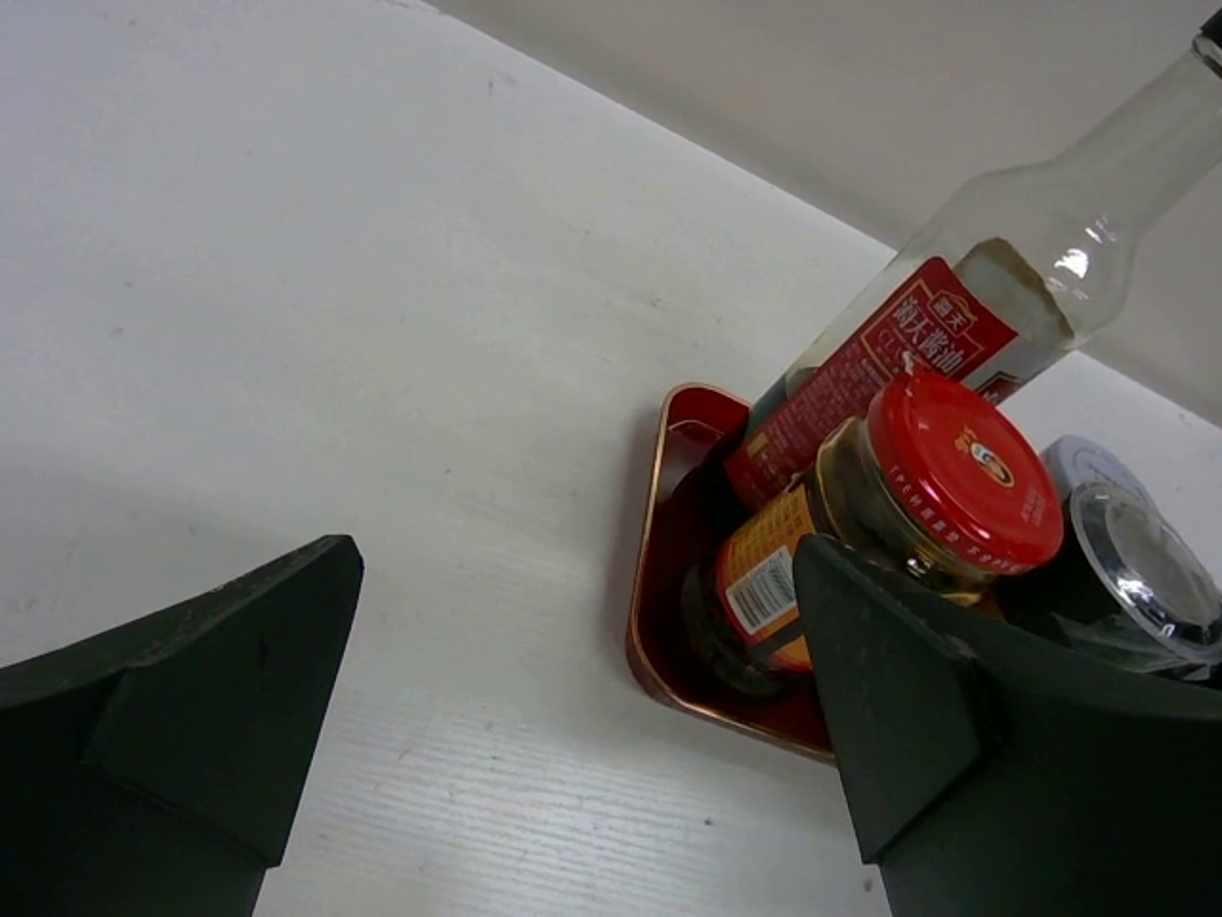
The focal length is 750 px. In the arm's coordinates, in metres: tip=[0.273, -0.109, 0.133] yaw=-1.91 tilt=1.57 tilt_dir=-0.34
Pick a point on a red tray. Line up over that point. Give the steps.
Red tray: pixel (697, 411)
Where the gripper would land: (408, 742)
Gap right in the picture ≈ 0.110 m
Gap up in the picture ≈ 0.172 m
Picture right, in the arm's axes = (cos(yaw), sin(yaw)) = (cos(-1.91), sin(-1.91)) = (-0.333, -0.943)
Picture up, in the arm's axes = (-sin(yaw), cos(yaw)) = (0.943, -0.333)
Move = gap right × picture right + gap up × picture up = 0.110 × (-0.333, -0.943) + 0.172 × (0.943, -0.333) = (0.126, -0.161) m
Target = tip + move = (0.273, -0.109) + (0.126, -0.161) = (0.399, -0.270) m
Length of the move = √(0.126² + (-0.161)²) = 0.204 m
Lined up to begin with (within 0.02 m)? 0.204 ≥ 0.02, so no
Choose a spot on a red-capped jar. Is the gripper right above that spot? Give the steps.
Red-capped jar: pixel (930, 486)
Where the gripper would land: (408, 742)
Gap right in the picture ≈ 0.092 m
Gap up in the picture ≈ 0.037 m
Picture right, in the arm's axes = (cos(yaw), sin(yaw)) = (cos(-1.91), sin(-1.91)) = (-0.333, -0.943)
Picture up, in the arm's axes = (-sin(yaw), cos(yaw)) = (0.943, -0.333)
Move = gap right × picture right + gap up × picture up = 0.092 × (-0.333, -0.943) + 0.037 × (0.943, -0.333) = (0.004, -0.099) m
Target = tip + move = (0.273, -0.109) + (0.004, -0.099) = (0.277, -0.208) m
Length of the move = √(0.004² + (-0.099)²) = 0.099 m
Lined up (within 0.02 m)? 0.099 ≥ 0.02, so no
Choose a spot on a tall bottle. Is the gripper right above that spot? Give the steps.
Tall bottle: pixel (1007, 281)
Where the gripper would land: (408, 742)
Gap right in the picture ≈ 0.119 m
Gap up in the picture ≈ 0.102 m
Picture right, in the arm's axes = (cos(yaw), sin(yaw)) = (cos(-1.91), sin(-1.91)) = (-0.333, -0.943)
Picture up, in the arm's axes = (-sin(yaw), cos(yaw)) = (0.943, -0.333)
Move = gap right × picture right + gap up × picture up = 0.119 × (-0.333, -0.943) + 0.102 × (0.943, -0.333) = (0.057, -0.146) m
Target = tip + move = (0.273, -0.109) + (0.057, -0.146) = (0.330, -0.255) m
Length of the move = √(0.057² + (-0.146)²) = 0.157 m
Lined up (within 0.02 m)? 0.157 ≥ 0.02, so no
